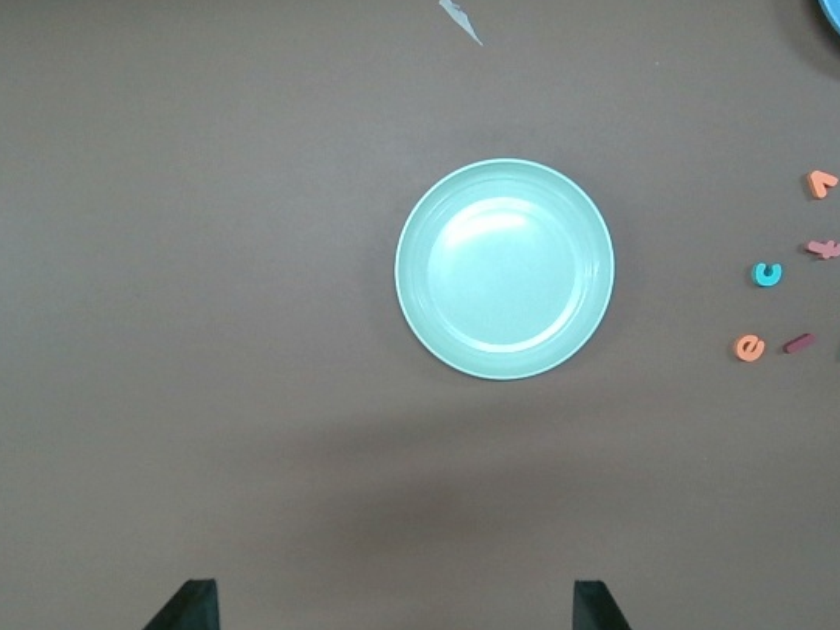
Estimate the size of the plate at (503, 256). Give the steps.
Actual size ≈ 19.8 cm
Edges: (505, 159), (505, 379)
Size in pixels = 379 - 159 = 220 px
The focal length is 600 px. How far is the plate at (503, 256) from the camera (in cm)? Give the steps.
Depth = focal length × actual size / size in pixels = 600 × 19.8 / 220 = 54.0 cm
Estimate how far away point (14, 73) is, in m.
0.54
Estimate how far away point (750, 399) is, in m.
0.58
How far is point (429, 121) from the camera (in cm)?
54.7
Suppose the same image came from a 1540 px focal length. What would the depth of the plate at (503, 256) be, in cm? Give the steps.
Depth = focal length × actual size / size in pixels = 1540 × 19.8 / 220 = 138.6 cm
